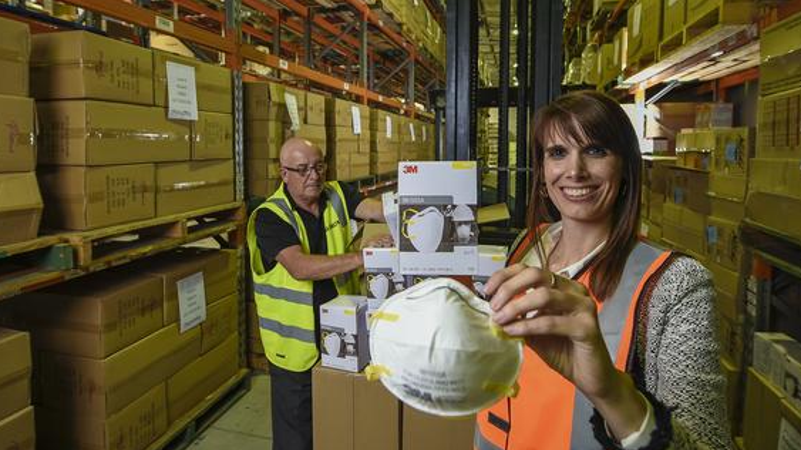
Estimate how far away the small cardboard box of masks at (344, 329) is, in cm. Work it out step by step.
Opposite edges: (344, 295), (344, 371)
True span ≈ 37.7 cm
Apparent span = 371 − 295 = 76 px
Focal length ≈ 460 px
Distance = focal length × true span / apparent span = 460 × 37.7 / 76 = 228.2 cm
